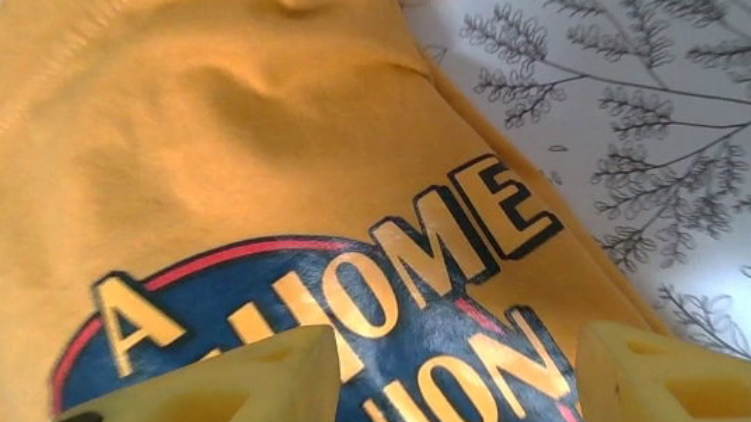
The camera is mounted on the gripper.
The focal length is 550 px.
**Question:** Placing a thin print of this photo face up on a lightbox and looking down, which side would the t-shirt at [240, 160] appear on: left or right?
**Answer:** left

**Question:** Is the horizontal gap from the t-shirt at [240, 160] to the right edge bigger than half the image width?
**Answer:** yes

